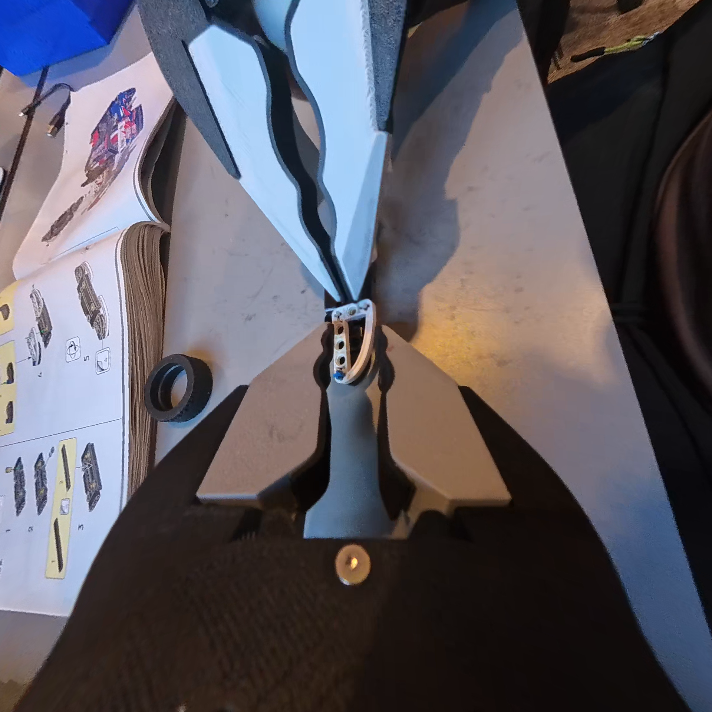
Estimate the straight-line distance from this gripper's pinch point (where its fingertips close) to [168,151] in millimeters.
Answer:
273

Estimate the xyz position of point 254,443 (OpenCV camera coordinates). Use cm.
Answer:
(-2.6, 2.2, 7.5)

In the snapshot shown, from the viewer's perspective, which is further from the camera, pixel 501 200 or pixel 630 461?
pixel 501 200

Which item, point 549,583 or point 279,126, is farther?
point 279,126

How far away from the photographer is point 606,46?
2.810 ft

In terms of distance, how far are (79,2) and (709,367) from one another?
68.6 cm

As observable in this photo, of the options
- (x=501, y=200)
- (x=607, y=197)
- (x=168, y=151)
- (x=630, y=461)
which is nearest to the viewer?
(x=630, y=461)

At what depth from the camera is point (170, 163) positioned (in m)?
0.270

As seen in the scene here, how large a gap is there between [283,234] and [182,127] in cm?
25.3

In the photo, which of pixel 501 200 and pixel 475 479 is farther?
pixel 501 200

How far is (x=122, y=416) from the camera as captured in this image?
0.187 meters

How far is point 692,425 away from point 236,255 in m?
0.306

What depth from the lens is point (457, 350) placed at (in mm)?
143

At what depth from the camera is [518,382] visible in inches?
5.12

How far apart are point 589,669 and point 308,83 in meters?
0.150

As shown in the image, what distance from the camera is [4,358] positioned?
0.816 feet

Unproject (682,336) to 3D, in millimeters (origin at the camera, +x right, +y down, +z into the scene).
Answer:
(189, -11, 173)

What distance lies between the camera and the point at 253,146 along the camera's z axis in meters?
0.112

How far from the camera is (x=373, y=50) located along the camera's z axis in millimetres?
89

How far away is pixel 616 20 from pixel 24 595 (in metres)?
1.632

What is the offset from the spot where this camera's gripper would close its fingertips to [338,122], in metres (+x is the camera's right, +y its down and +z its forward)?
(-0.006, -0.064, -0.052)

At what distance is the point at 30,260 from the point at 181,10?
0.318 m

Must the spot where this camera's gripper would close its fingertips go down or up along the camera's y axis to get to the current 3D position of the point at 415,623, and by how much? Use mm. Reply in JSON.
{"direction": "down", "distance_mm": 54}

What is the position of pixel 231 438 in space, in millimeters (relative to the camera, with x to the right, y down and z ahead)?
(-32, 21, 77)

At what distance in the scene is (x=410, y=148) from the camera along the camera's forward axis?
7.07 inches

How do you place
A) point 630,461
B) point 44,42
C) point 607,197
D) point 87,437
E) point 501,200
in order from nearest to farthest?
point 630,461 < point 501,200 < point 87,437 < point 607,197 < point 44,42

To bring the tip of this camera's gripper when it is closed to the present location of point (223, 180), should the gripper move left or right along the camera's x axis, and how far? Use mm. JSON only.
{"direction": "left", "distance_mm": 105}
